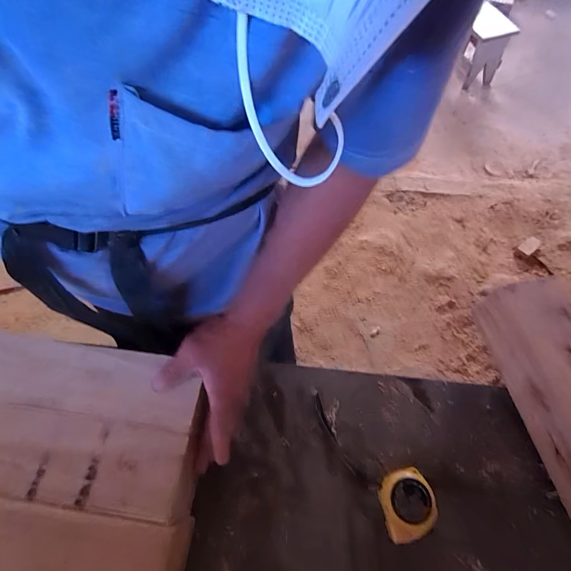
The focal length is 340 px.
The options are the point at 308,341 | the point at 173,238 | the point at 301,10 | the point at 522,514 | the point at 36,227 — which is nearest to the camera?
the point at 301,10

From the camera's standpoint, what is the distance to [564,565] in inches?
13.64

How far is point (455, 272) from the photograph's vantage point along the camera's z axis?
140.3cm

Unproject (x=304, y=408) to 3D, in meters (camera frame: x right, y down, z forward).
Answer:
(0.024, 0.154, 0.423)

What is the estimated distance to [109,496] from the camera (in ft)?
1.044

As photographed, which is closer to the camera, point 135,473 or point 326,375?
point 135,473

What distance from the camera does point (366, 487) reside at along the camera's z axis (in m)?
0.383

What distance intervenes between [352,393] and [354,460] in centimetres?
7.6

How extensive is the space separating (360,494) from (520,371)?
0.783ft

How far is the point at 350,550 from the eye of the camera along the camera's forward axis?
35.6 centimetres

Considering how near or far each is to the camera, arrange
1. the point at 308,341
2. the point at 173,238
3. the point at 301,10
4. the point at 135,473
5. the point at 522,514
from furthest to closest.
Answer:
the point at 308,341
the point at 522,514
the point at 135,473
the point at 173,238
the point at 301,10

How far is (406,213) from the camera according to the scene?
61.20 inches

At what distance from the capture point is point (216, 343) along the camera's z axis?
1.129 ft

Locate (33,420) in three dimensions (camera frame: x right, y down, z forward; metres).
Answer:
(-0.264, 0.142, 0.353)

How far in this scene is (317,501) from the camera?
378 millimetres

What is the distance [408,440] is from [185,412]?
262 millimetres

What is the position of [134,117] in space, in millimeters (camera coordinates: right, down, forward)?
(-73, -81, 162)

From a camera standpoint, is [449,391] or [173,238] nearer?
[173,238]

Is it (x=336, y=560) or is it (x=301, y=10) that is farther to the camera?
(x=336, y=560)

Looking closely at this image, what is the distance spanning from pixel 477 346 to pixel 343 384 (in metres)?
1.034

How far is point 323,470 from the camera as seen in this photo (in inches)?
15.43

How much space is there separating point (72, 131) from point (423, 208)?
5.386 ft

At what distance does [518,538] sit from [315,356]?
902 mm
